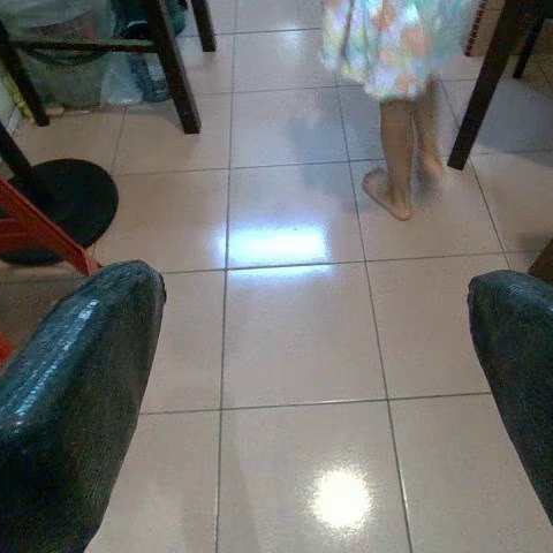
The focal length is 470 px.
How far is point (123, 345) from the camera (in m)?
0.077
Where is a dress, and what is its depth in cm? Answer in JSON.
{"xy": [388, 45], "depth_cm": 65.2}
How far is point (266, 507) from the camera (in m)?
0.692
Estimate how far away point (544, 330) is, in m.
0.073
